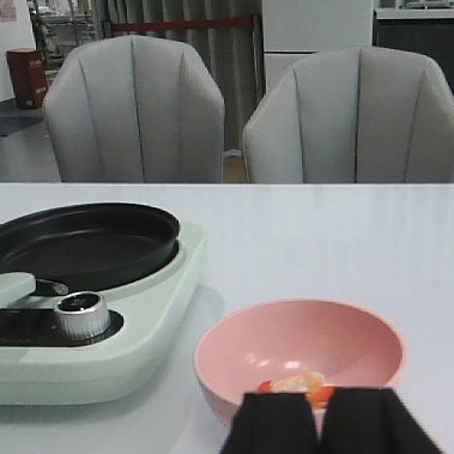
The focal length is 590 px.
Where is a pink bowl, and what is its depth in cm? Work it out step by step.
Position in the image: (276, 340)
Opposite edges: (198, 375), (392, 329)
Size in pixels = sqrt((392 - 198)^2 + (375 - 329)^2) = 199 px
Actual size: about 13.0 cm
Distance from the camera = focal length * actual size / size in pixels = 590 * 13.0 / 199 = 38.5 cm
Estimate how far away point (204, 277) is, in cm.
60.4
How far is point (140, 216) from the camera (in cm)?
56.0
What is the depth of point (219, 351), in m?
0.39
